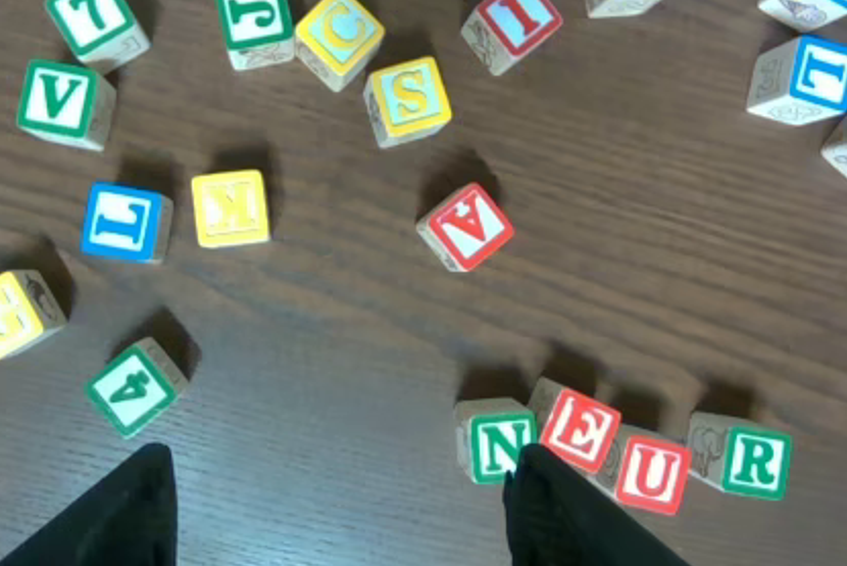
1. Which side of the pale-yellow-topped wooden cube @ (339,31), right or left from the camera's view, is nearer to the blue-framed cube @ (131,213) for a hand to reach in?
Left.
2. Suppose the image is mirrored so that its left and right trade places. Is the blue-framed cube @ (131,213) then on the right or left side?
Right.
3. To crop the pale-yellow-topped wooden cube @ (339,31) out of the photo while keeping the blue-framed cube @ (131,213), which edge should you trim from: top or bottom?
Top.
